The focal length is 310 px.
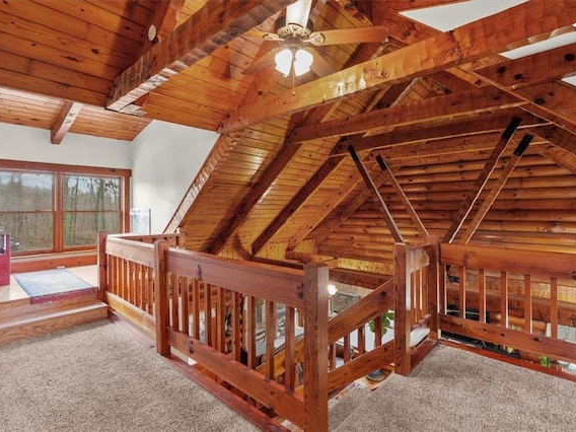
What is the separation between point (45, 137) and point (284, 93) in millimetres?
4016

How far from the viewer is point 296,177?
4.75 m

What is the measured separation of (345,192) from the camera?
5.54 meters

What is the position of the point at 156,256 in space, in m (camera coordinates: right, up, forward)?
(-1.01, -0.31, 2.37)

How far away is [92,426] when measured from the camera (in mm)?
1604

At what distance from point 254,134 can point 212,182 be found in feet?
2.70

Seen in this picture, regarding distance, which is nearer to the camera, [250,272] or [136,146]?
[250,272]

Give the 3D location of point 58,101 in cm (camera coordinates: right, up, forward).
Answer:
(-293, 146, 393)

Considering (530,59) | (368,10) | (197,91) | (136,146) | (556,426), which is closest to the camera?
(556,426)

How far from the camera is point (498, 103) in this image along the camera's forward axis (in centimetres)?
265

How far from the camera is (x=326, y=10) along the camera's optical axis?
2799 mm

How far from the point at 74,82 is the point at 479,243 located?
5513 millimetres

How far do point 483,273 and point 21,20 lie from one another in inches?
150

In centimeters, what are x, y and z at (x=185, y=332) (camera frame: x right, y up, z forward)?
(-75, -84, 224)

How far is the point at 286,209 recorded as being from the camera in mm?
5426

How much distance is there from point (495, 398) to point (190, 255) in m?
2.11

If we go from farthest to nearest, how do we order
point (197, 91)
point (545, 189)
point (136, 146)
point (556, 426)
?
point (136, 146), point (545, 189), point (197, 91), point (556, 426)

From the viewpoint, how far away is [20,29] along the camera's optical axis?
2092mm

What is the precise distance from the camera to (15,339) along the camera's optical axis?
2.62 m

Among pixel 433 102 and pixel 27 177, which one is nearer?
pixel 433 102

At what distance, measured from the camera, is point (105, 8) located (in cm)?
221

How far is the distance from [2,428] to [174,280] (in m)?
1.13

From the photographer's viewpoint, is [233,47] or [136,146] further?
[136,146]
